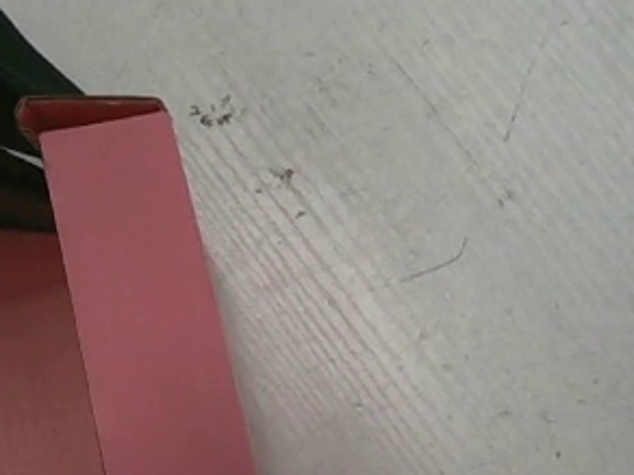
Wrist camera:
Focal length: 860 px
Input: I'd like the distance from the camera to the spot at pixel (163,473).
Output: 127 millimeters
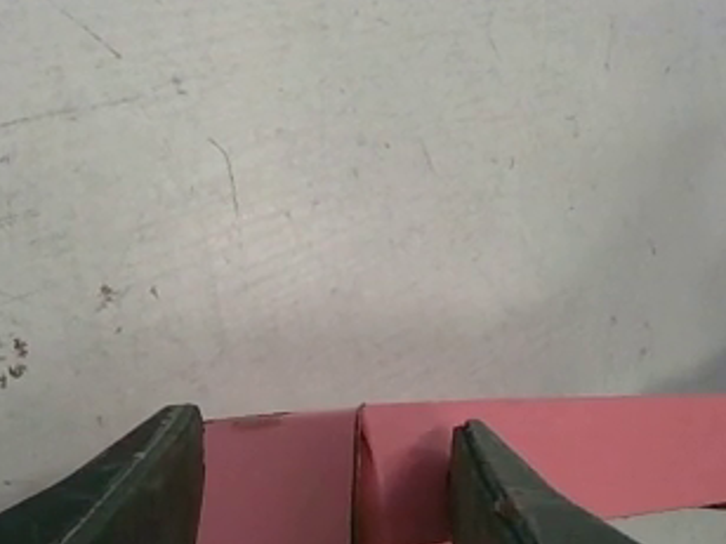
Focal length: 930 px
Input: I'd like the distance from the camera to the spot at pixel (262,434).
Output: 164 millimeters
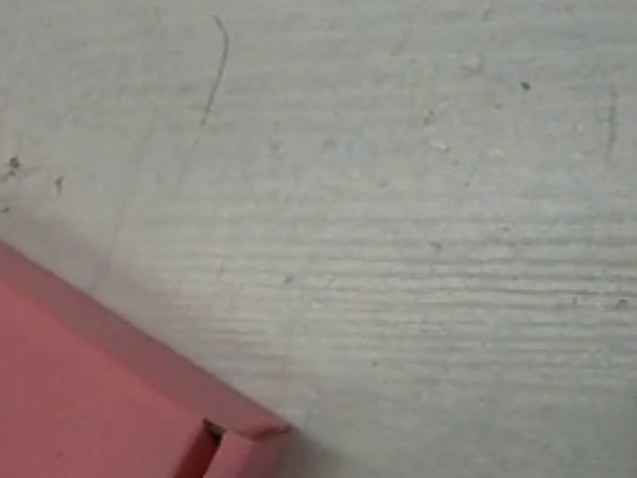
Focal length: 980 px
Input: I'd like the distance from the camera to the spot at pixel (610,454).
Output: 142 millimeters
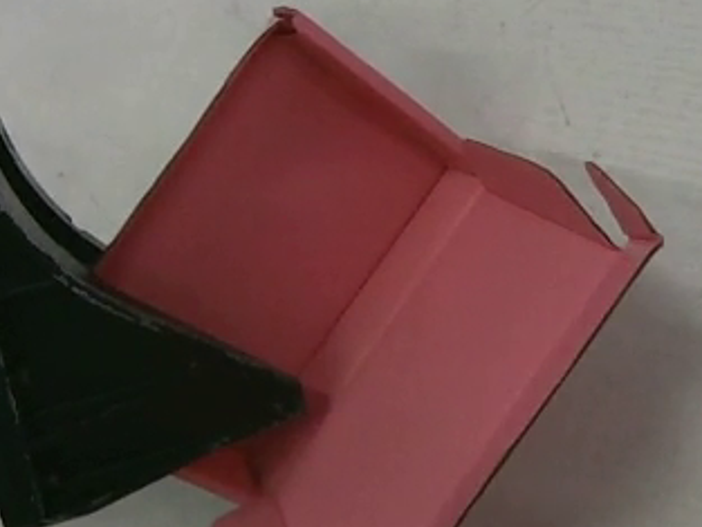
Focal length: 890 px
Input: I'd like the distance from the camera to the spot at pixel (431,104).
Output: 296 millimeters
